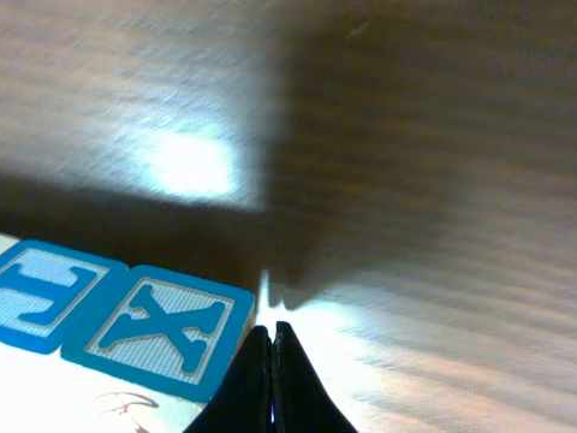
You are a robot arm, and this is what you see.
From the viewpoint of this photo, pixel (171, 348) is 8 cm away.
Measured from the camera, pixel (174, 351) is 8 cm away.
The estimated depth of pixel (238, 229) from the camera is 10 cm.
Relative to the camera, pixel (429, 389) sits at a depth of 11 cm.
